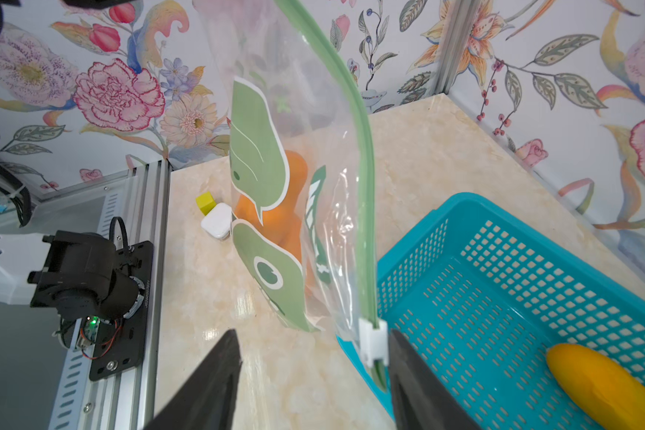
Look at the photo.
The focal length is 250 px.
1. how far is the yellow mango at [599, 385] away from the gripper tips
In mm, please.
359 mm
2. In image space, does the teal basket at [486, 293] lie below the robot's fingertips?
no
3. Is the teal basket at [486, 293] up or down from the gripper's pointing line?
down
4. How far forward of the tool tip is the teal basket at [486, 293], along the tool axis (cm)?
21 cm
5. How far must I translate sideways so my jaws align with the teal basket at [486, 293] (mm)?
245 mm to the right
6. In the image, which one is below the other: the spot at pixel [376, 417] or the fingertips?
the spot at pixel [376, 417]
